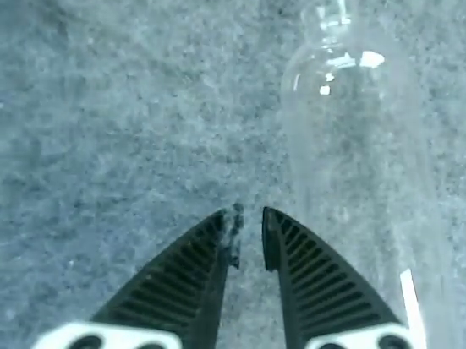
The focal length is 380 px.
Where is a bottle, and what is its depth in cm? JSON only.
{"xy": [364, 183], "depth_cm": 13.8}
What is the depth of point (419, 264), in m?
0.138
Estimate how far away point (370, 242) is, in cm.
13.6
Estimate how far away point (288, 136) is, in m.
0.137
